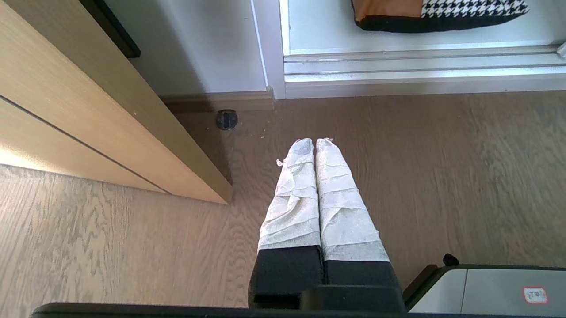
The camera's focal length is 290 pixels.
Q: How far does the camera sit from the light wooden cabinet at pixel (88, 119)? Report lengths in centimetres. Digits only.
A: 32.8
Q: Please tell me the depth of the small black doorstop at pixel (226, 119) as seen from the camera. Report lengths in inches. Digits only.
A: 32.3
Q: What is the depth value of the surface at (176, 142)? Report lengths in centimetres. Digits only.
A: 40.1
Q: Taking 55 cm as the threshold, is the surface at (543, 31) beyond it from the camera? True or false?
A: True.
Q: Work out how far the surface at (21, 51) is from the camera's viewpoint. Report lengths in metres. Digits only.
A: 0.218
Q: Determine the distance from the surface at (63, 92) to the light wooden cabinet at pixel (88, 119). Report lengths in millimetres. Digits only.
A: 61
